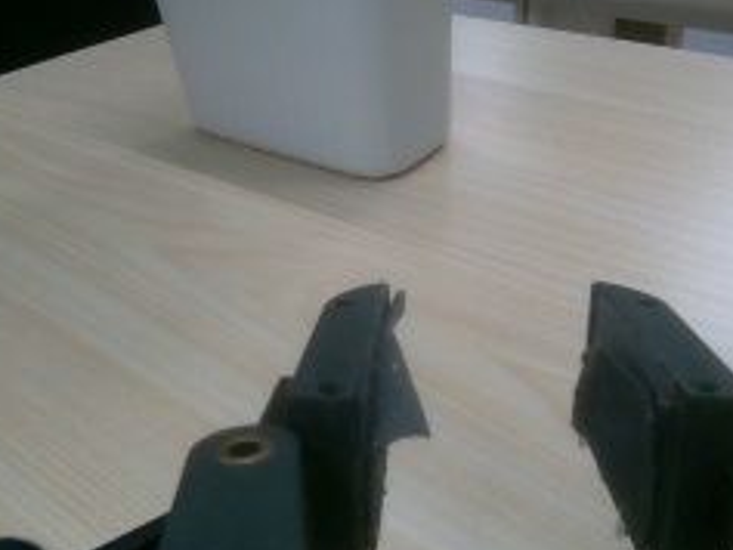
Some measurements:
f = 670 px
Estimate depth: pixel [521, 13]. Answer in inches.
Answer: 66 in.
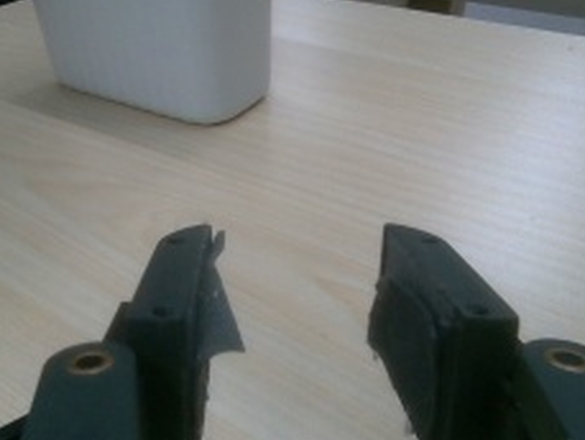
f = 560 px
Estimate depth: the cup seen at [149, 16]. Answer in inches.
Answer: 11 in.
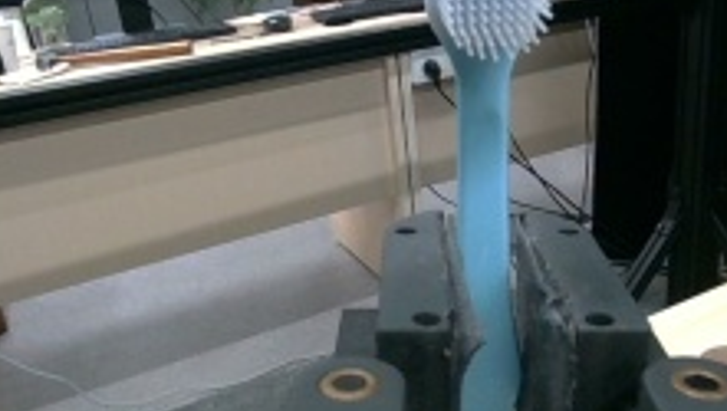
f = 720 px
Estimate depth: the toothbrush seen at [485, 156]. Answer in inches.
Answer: 4 in.
